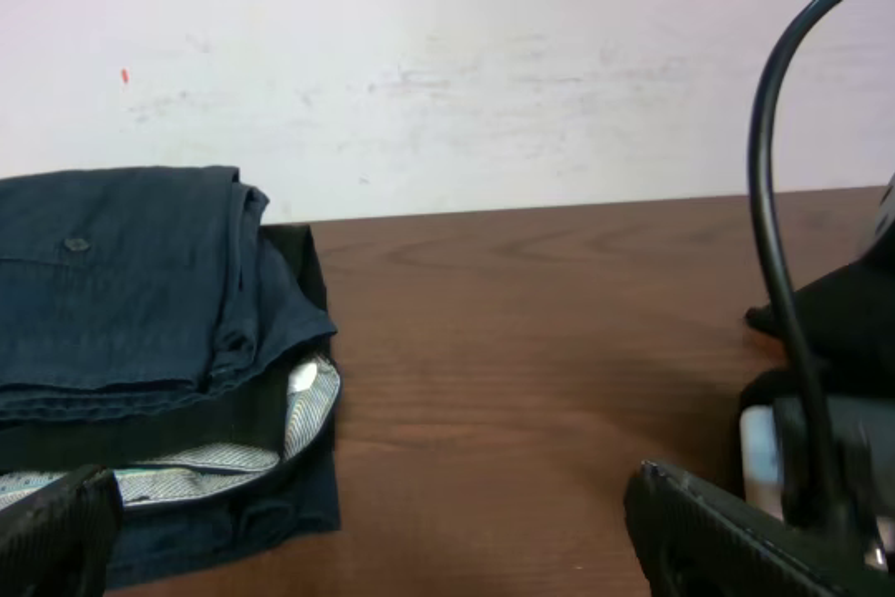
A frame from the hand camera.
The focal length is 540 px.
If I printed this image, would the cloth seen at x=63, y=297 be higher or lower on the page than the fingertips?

Higher.

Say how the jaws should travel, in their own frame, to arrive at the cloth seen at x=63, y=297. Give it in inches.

Left 6.7 inches, down 2.2 inches, forward 7.6 inches.

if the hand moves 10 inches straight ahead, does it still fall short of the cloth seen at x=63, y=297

No.

